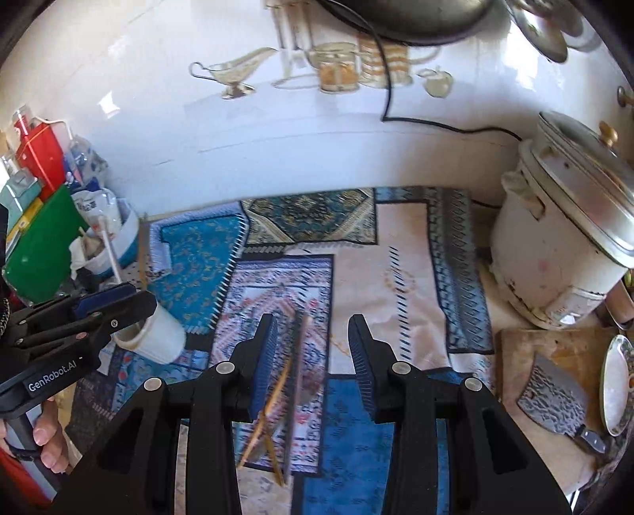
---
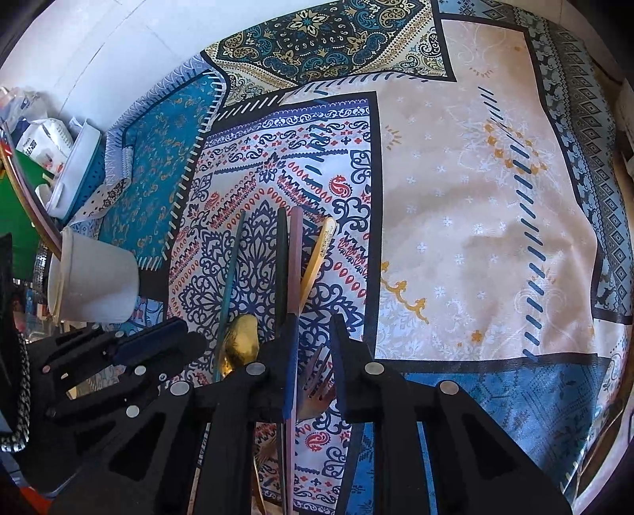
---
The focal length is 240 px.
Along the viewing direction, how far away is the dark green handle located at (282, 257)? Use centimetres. Looks like 14.0 cm.
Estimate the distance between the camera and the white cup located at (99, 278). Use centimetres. The camera is 16.3 cm from the white cup located at (99, 278).
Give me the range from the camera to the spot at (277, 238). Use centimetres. Approximately 14.4 cm.
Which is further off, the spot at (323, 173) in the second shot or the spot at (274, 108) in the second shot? The spot at (274, 108) in the second shot is farther.
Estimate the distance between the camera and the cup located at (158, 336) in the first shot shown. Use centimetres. Roughly 27.9 cm from the viewpoint.
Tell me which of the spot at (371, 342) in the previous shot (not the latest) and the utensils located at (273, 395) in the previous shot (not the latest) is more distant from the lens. The utensils located at (273, 395) in the previous shot (not the latest) sits farther back.
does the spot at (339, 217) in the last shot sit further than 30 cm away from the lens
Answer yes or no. No
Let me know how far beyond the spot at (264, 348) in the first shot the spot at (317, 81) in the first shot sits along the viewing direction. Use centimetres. 17.6 cm more distance.
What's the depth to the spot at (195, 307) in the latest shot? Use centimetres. About 17.6 cm.
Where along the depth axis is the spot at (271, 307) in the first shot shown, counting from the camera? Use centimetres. That's 36.4 cm.
